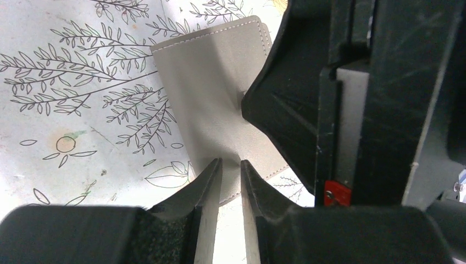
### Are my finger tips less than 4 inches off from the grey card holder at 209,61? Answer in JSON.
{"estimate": true}

